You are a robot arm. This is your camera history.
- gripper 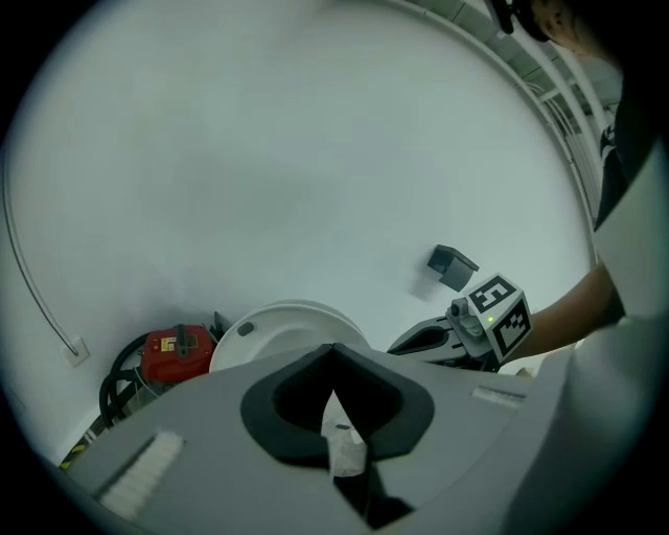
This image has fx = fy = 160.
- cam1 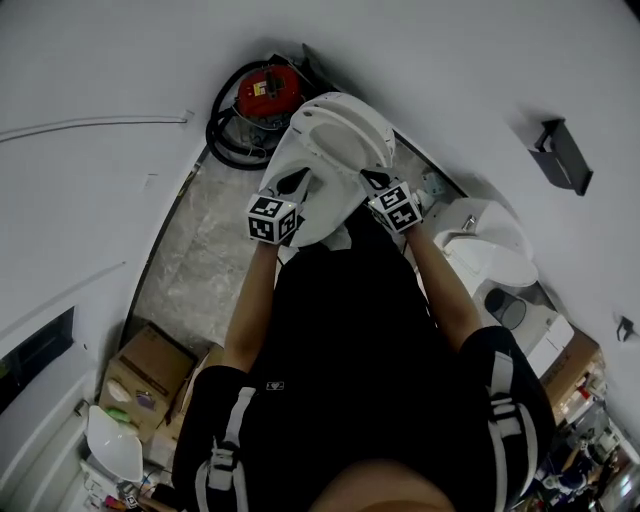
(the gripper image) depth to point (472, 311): 0.16 m
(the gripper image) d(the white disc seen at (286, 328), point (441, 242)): 0.66 m
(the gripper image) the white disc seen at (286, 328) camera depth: 0.31 m
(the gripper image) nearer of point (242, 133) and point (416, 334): point (416, 334)
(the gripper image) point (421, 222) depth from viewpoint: 0.56 m
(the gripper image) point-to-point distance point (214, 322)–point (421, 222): 1.03 m
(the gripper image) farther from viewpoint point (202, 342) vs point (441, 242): point (441, 242)
